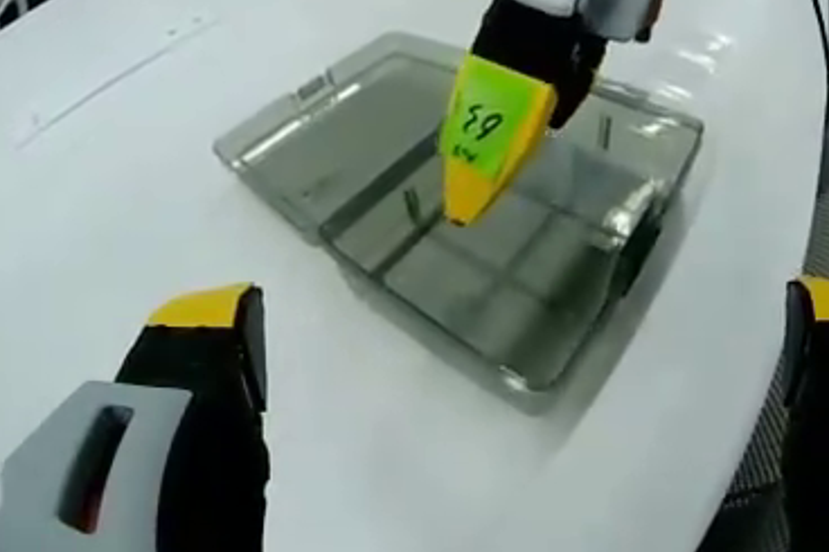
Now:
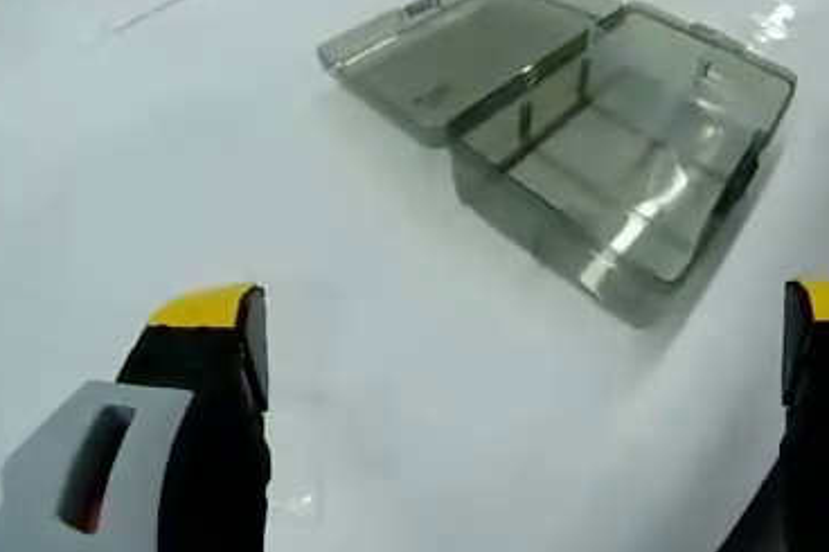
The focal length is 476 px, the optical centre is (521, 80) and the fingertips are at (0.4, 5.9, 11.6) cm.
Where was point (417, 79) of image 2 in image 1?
[309, 169]
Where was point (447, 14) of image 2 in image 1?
[343, 92]
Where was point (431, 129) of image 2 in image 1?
[311, 228]
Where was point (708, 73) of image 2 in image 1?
[609, 129]
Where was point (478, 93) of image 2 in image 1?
[362, 181]
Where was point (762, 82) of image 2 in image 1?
[666, 134]
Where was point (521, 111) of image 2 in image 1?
[406, 197]
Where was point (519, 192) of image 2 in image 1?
[393, 298]
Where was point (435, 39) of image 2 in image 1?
[331, 121]
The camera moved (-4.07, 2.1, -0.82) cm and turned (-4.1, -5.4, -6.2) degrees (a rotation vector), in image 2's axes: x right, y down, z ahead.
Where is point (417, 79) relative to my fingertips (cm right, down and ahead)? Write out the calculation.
Same point in image 1: (309, 169)
Lens distortion: too large to triangulate
Depth by eye ≈ 25.5 cm
Right of the camera = (x - centre x) * depth / focal length = (417 - 521) * 25.5 / 476 = -5.6 cm
Down from the camera = (y - centre y) * depth / focal length = (79 - 80) * 25.5 / 476 = -0.1 cm
Offset = (right, down, depth) - fingertips = (-5.6, -0.1, 25.5) - (0.4, 5.9, 11.6) = (-6.0, -6.0, 13.9) cm
Is that point where the fingertips would close? no
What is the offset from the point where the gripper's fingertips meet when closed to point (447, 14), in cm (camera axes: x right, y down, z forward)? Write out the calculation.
Same point in image 1: (343, 92)
Lens distortion: too large to triangulate
Depth by eye ≈ 31.5 cm
Right of the camera ≈ -5.0 cm
Down from the camera ≈ -4.5 cm
Offset = (right, down, depth) - fingertips = (-5.0, -4.5, 31.5) - (0.4, 5.9, 11.6) = (-5.4, -10.4, 19.9) cm
Is that point where the fingertips would close? no
